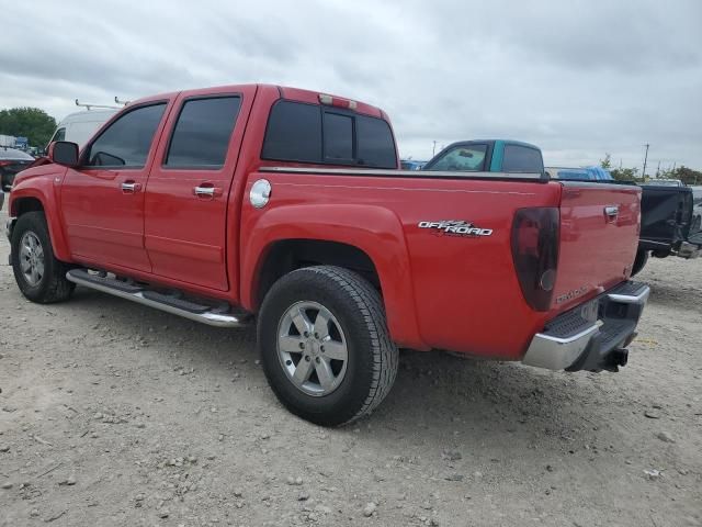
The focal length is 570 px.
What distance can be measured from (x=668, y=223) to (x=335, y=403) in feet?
17.9

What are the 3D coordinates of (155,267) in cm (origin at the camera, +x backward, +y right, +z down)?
(-408, -140, 3)

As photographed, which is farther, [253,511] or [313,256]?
[313,256]

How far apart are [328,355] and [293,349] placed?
24 cm

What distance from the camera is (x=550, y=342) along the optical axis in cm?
243

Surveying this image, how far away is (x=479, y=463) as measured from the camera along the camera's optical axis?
2850 mm

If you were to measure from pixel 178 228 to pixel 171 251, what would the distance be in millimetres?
194

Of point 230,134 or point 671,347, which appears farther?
point 671,347

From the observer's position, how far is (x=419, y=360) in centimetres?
414

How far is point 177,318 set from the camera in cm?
493

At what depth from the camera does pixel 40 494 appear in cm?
241

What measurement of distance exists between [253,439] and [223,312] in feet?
3.13

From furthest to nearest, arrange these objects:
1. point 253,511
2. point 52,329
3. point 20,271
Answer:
point 20,271 → point 52,329 → point 253,511

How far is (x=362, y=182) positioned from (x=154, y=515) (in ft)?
5.75

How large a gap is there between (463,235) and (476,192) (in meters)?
0.19

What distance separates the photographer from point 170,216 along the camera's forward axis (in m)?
3.78

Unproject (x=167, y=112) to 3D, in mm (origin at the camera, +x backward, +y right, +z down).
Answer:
(-4055, -1309, -1075)

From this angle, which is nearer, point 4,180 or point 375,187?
point 375,187

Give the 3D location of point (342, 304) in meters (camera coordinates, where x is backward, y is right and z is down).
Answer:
(-2.87, -0.04, 0.21)

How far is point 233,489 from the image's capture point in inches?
99.2

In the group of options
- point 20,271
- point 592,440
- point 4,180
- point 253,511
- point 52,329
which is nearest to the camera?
point 253,511

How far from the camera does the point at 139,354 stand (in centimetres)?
409

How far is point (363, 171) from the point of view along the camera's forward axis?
2889mm
